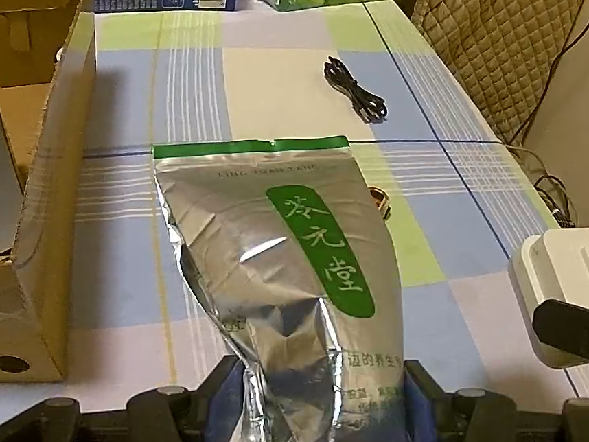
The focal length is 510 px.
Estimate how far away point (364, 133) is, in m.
0.517
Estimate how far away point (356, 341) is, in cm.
13.5
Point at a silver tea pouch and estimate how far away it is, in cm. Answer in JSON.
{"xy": [281, 239], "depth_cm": 15.1}
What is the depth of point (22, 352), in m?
0.250
